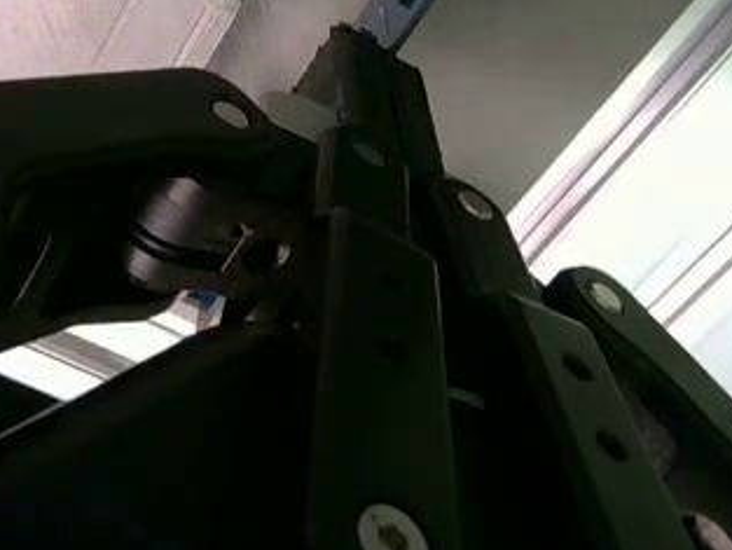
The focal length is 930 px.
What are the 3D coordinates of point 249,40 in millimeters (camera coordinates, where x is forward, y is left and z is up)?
(172, 22, 44)

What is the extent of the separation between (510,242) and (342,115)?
30 millimetres

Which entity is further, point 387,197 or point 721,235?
point 721,235

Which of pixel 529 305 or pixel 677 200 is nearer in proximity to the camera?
pixel 529 305

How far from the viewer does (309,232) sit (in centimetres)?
10.4

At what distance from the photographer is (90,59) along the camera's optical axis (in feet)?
0.563

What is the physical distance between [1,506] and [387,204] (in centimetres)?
6.2

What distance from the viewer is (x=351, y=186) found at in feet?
0.366

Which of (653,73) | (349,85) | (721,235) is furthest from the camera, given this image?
(721,235)

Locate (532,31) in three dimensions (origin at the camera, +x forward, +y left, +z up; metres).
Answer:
(0.174, -0.031, 0.046)

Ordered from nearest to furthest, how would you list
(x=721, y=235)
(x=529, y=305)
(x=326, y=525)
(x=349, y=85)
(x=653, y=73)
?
(x=326, y=525) < (x=529, y=305) < (x=349, y=85) < (x=653, y=73) < (x=721, y=235)

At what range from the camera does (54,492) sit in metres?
0.065

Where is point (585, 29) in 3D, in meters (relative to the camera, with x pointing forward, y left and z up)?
(0.174, -0.041, 0.046)

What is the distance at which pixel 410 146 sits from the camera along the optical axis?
0.443ft

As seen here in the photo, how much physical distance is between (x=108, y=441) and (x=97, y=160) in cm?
3.4

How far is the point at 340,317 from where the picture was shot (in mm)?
87

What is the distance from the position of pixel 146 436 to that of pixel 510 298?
48 millimetres

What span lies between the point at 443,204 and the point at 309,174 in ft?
0.064

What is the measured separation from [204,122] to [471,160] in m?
0.093

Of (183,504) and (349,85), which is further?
(349,85)

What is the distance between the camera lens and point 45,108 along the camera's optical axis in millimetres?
94

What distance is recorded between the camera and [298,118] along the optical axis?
0.131 meters

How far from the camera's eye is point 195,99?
0.110 metres
